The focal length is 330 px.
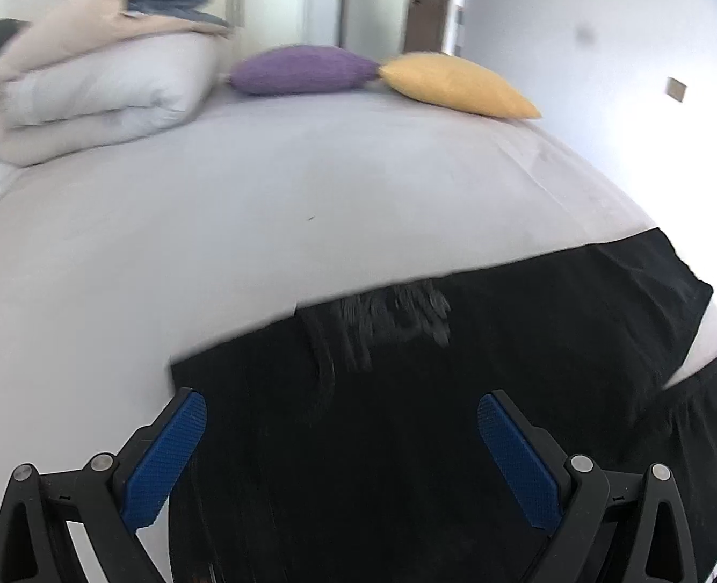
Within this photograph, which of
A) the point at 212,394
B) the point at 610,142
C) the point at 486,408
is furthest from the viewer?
the point at 610,142

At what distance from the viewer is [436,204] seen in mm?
418

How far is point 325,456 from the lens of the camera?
0.190 metres

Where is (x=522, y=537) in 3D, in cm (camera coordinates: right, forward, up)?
(10.9, 15.5, -15.8)

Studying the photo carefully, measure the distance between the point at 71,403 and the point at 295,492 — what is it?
8.15 inches

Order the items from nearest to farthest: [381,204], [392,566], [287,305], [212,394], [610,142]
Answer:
[392,566], [212,394], [287,305], [381,204], [610,142]

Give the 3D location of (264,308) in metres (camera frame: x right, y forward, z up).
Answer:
(-0.082, 0.285, -0.015)

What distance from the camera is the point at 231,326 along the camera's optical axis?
0.269m

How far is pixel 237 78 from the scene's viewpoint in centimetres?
68.8

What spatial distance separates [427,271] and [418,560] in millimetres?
251

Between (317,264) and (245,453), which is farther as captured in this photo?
(317,264)

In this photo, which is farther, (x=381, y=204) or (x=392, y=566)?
(x=381, y=204)

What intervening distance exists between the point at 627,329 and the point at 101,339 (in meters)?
0.515

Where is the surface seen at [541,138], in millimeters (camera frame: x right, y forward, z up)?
(451, 670, 376)

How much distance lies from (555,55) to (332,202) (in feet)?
7.233

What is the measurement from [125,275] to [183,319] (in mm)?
107

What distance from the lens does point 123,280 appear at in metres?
0.290

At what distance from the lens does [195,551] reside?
137mm

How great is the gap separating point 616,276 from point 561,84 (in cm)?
199.8

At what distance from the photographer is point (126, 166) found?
463 mm

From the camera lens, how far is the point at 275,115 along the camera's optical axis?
61.6 centimetres

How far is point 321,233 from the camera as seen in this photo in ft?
1.179

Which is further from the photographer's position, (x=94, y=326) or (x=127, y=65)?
(x=127, y=65)
